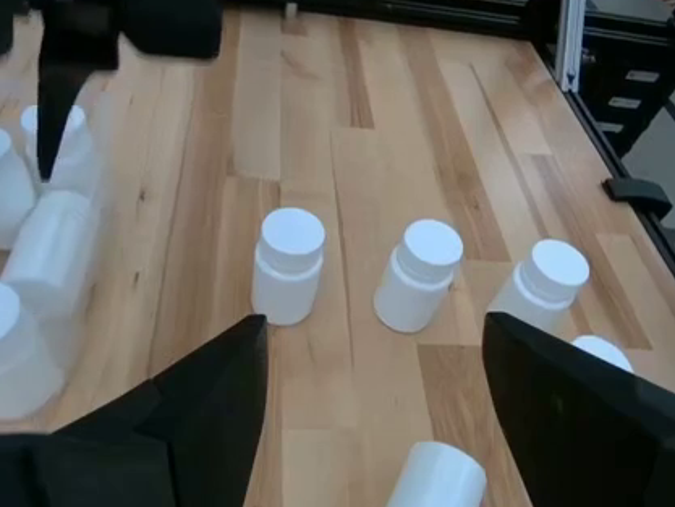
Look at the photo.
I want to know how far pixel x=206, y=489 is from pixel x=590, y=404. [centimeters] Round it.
5
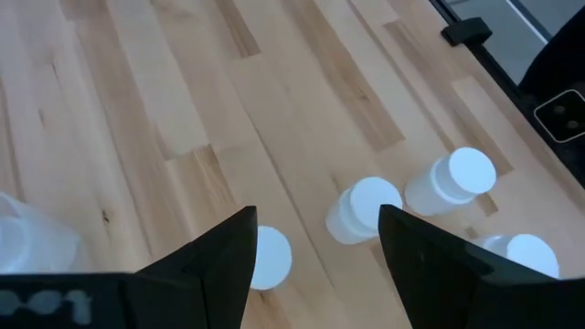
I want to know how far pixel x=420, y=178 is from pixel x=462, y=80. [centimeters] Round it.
16
